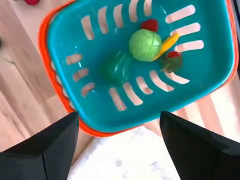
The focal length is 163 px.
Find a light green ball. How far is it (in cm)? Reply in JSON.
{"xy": [145, 44], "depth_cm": 24.4}
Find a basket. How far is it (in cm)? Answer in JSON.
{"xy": [93, 50], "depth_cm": 27.5}
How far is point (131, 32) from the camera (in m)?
0.275
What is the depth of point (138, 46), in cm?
24.8
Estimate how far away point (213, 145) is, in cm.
6.2
